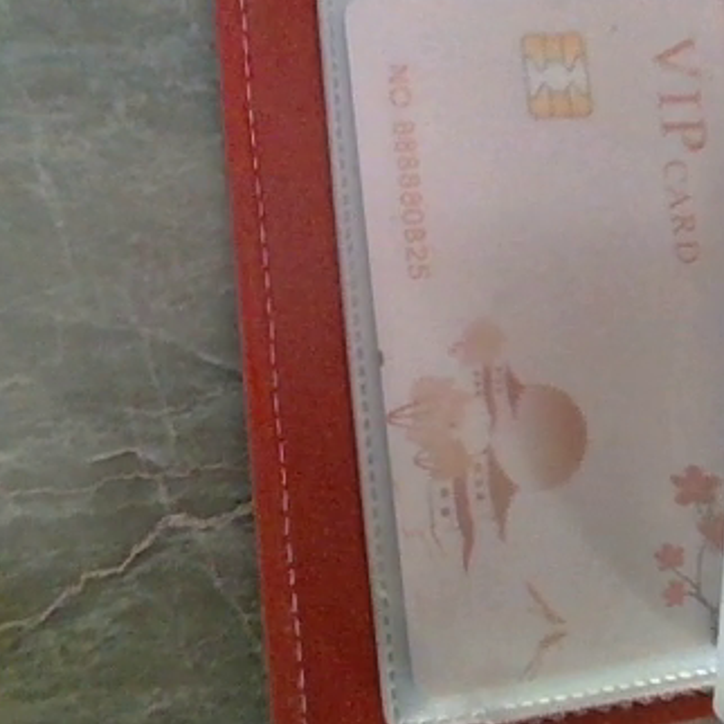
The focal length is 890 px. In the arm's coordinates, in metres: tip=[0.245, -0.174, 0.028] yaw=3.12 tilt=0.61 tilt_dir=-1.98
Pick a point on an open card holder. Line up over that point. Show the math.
Open card holder: at (275, 437)
Going straight down, the gripper lands at: (378, 604)
Error right in the image ~ -0.012 m
Error up in the image ~ 0.021 m
Image right, in the arm's axes = (cos(yaw), sin(yaw)) = (cos(3.12), sin(3.12)) = (-1.000, 0.022)
Image up, in the arm's axes = (-sin(yaw), cos(yaw)) = (-0.022, -1.000)
Move = error right * image right + error up * image up = -0.012 * (-1.000, 0.022) + 0.021 * (-0.022, -1.000) = (0.012, -0.021) m
Goal = tip + move = (0.245, -0.174) + (0.012, -0.021) = (0.257, -0.195) m
Distance to move = sqrt(0.012**2 + (-0.021)**2) = 0.024 m
Lined up to begin with (within 0.02 m)? 0.024 >= 0.02, so no
